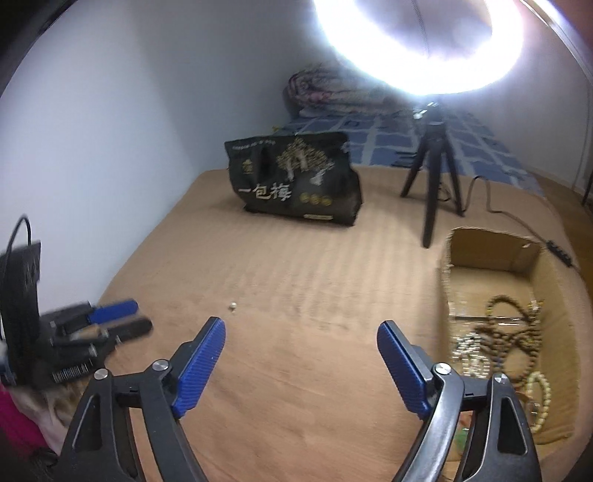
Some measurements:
[request] Checking: how far is the cardboard box located at (x=493, y=252) from my camera right now (centimeters)?
[reply] Around 21.5cm.
[request] So how far away from us is pixel (x=329, y=404) in this picture (centimeters)?
[reply] Around 18.8cm.
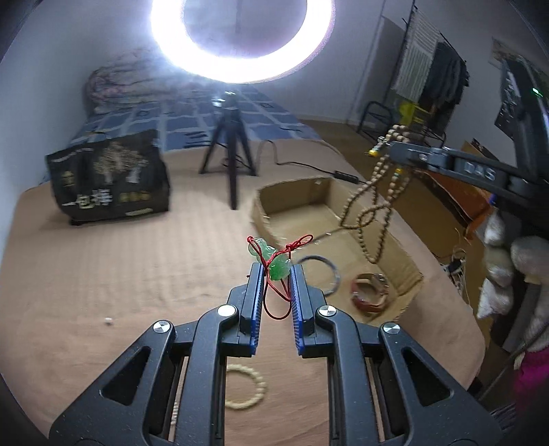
[request] Checking: how far is the black printed bag located at (x=109, y=178) from my camera right now (centimeters)?
[reply] Around 26.3cm.
[request] So how far away from us is pixel (x=187, y=231) in this picture (centimeters)?
[reply] Around 32.2cm.
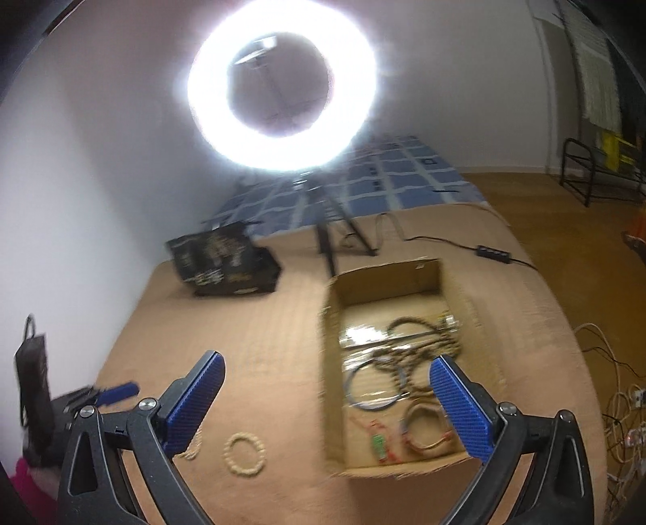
[request] Checking: how far is the box located at (x=335, y=364) from my camera right now (centimeters)?
[reply] Around 28.8cm.
[request] So how far away from us is pixel (x=250, y=112) in this picture (centimeters)?
[reply] Around 29.9cm.
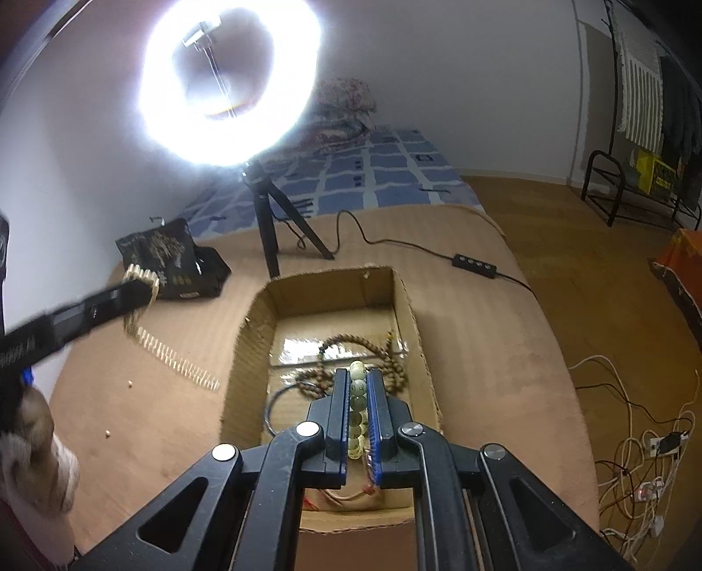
[request] Checking: how far is the box located at (x=246, y=352) from my camera right now (centimeters)?
[reply] Around 26.6cm.
[request] So how far away from us is pixel (x=334, y=528) in this picture (centimeters)?
[reply] Around 13.6cm.
